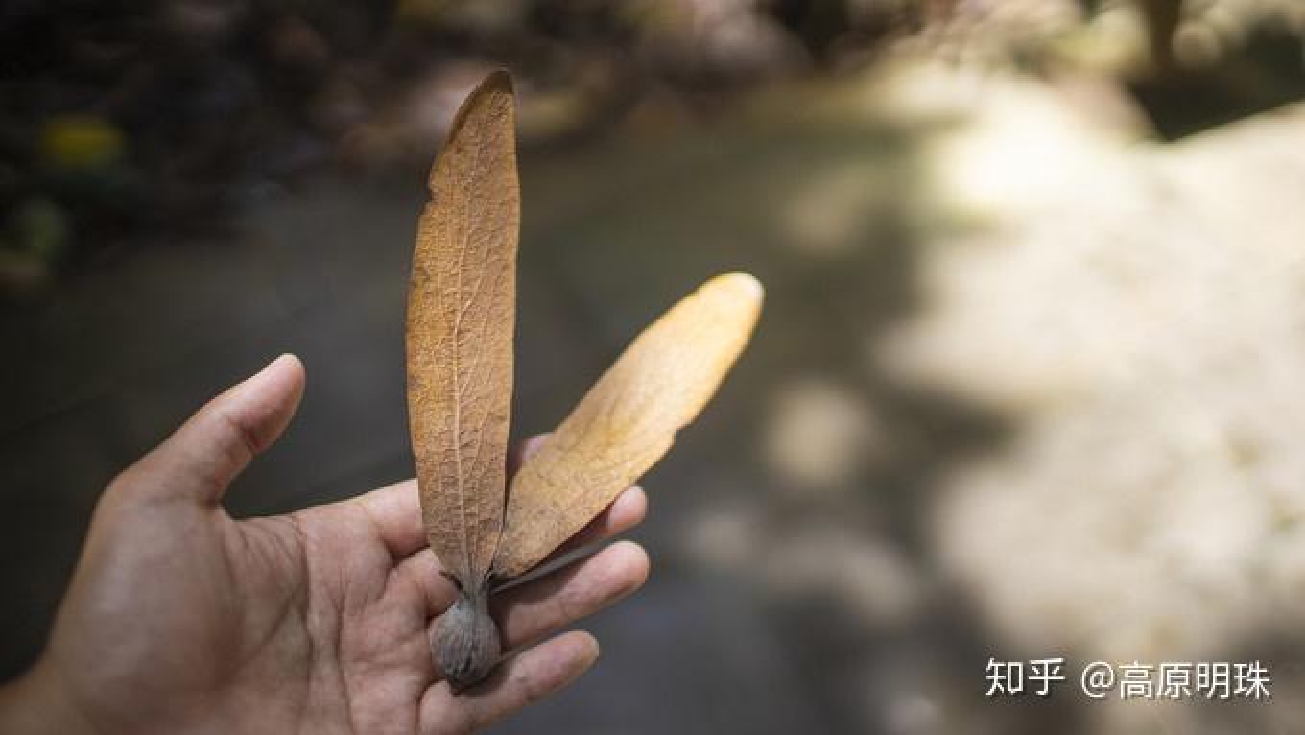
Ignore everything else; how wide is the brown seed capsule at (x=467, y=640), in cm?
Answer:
about 1.8 cm
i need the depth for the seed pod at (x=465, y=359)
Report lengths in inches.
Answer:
about 20.5 in
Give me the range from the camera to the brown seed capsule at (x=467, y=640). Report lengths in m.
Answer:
about 0.512 m
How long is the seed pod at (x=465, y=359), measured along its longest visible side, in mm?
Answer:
about 169 mm
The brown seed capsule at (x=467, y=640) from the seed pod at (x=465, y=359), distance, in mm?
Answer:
about 77 mm
